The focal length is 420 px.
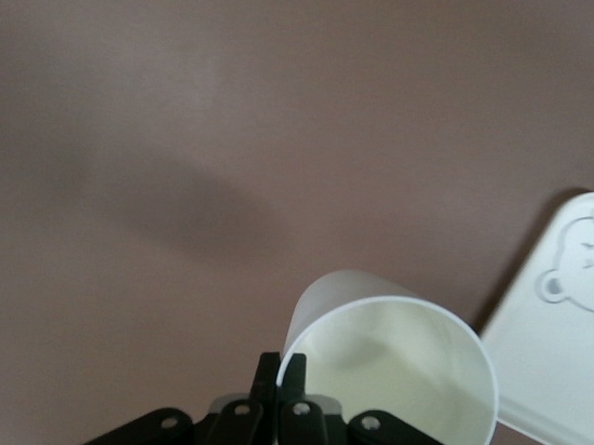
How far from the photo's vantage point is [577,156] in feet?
1.14

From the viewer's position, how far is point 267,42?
35.5 centimetres

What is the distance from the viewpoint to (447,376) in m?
0.17

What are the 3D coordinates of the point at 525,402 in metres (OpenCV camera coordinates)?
(0.209, 0.165, 0.371)

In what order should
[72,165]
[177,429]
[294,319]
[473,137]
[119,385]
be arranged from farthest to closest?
[119,385] > [72,165] > [473,137] > [294,319] > [177,429]

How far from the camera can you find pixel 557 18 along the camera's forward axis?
33.6 centimetres

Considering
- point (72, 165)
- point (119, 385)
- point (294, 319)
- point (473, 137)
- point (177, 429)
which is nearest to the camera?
point (177, 429)

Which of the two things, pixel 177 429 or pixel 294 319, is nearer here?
pixel 177 429

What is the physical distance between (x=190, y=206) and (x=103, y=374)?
0.621ft

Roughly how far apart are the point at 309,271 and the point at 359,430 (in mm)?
273

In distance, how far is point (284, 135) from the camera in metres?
0.36

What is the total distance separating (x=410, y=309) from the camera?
0.20 meters

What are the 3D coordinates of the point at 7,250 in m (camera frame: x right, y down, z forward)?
(-0.272, 0.026, 0.397)

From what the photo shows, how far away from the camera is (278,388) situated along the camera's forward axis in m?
0.14

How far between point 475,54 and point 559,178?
128 millimetres

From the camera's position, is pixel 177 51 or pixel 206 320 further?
pixel 206 320

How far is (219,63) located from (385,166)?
0.17m

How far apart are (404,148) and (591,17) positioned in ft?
0.59

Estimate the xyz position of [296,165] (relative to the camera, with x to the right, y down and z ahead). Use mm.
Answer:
(0, -49, 367)

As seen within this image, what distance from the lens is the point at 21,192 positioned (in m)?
0.39

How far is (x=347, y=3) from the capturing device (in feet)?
1.14

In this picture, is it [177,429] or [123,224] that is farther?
[123,224]

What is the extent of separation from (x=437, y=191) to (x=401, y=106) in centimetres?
8.0
